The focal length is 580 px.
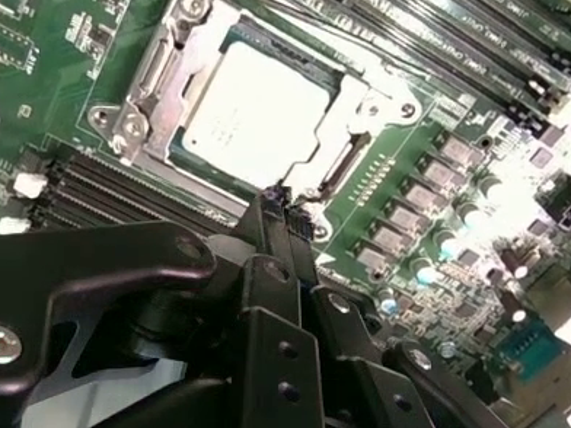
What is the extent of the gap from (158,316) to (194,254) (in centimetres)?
1.4

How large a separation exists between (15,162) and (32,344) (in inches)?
6.46

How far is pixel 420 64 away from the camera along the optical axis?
0.20 m

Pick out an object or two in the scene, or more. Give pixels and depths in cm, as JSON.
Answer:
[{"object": "cpu cover", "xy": [149, 76], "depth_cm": 19.5}]

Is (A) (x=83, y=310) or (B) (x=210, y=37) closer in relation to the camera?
(A) (x=83, y=310)

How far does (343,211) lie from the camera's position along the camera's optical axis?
0.23 m

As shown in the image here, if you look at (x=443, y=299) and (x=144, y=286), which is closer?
(x=144, y=286)

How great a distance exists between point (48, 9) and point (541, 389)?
242mm

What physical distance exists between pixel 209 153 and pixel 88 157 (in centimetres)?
4.6

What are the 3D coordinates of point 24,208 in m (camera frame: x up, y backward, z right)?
(0.002, -0.202, -0.095)

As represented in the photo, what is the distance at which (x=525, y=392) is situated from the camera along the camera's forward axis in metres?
0.25

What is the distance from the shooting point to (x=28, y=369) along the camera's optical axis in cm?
6.6

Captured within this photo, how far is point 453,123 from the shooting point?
216mm

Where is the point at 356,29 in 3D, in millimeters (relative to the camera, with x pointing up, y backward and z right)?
(60, -198, 23)

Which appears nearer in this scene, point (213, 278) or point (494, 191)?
point (213, 278)

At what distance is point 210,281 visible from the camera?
11.1cm

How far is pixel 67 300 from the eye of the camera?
8.3 centimetres

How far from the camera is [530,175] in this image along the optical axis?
0.23 metres
